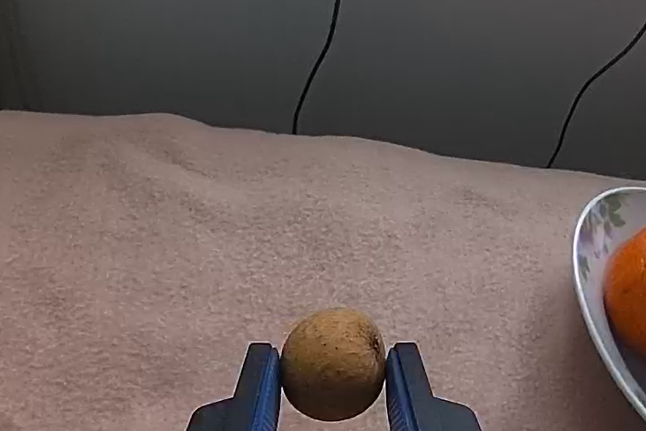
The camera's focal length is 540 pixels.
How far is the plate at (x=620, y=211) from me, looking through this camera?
The photo places the plate at (x=620, y=211) at a depth of 25.7 cm.

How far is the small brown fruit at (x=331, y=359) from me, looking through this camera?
The photo places the small brown fruit at (x=331, y=359) at a depth of 11.1 cm.

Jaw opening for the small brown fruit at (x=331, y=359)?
The span of the small brown fruit at (x=331, y=359) from edge to edge is 2.2 cm.

